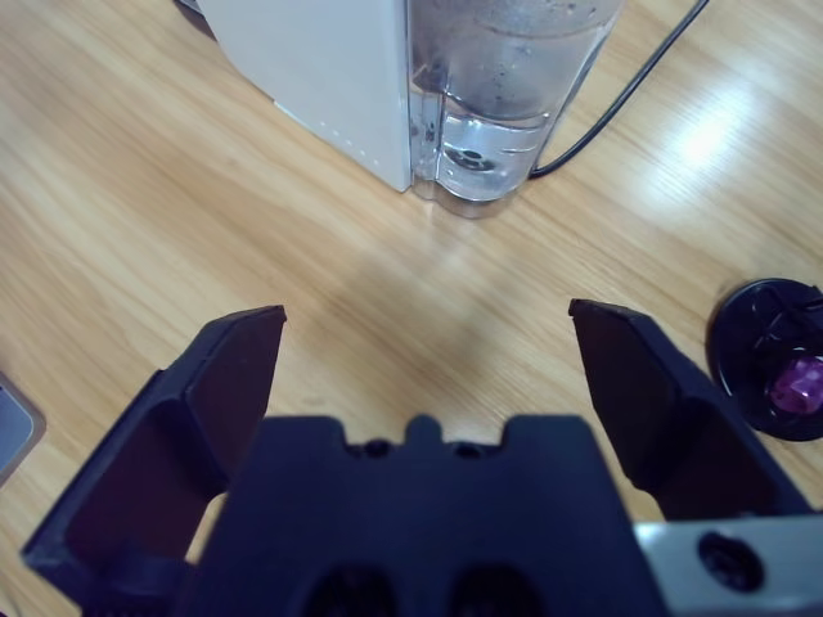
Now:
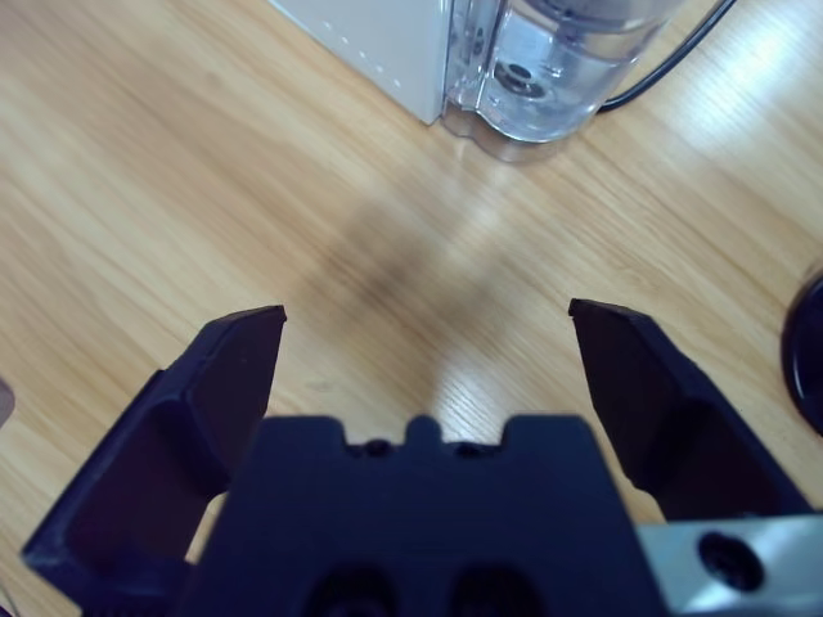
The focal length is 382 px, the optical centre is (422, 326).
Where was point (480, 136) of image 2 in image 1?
[442, 199]
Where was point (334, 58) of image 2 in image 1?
[328, 146]
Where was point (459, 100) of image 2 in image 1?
[423, 174]
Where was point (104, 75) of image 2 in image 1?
[144, 159]
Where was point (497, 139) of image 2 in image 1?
[455, 201]
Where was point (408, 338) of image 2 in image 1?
[391, 359]
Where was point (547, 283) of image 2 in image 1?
[504, 309]
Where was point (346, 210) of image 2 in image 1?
[338, 257]
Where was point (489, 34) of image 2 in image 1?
[437, 126]
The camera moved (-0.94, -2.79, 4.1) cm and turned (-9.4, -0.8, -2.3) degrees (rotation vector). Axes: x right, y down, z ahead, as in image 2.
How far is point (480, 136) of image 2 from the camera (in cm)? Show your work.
Match in image 1: (442, 199)
Lens distortion: small
Corrected for the turn = (442, 199) rotated by (9.4, 0.8, 2.3) degrees = (456, 126)
Disparity in x = 456 - 480 = -24 px
Pixels from centre = 456 - 422 = 34 px
Depth = (focal length * move right - pixels from centre * move ahead) / disparity = (382 * (-0.94) - 34 * 4.1) / (-24) = (-359.08 - 139.4) / (-24) = -498.48 / (-24) = 20.8 cm
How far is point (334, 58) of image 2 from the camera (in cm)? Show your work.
Match in image 1: (328, 146)
Lens distortion: small
Corrected for the turn = (328, 146) rotated by (9.4, 0.8, 2.3) degrees = (334, 59)
Disparity in y = 59 - 58 = 1 px, too small to triangulate
Estimated depth ≈ 21.8 cm
